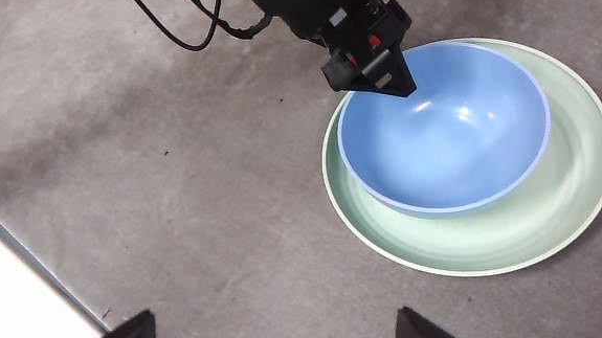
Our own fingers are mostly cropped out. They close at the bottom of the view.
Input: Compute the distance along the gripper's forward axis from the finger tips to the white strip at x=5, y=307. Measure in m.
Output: 0.264
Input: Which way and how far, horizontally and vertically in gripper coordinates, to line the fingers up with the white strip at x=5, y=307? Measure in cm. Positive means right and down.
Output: (-24.4, 16.4)
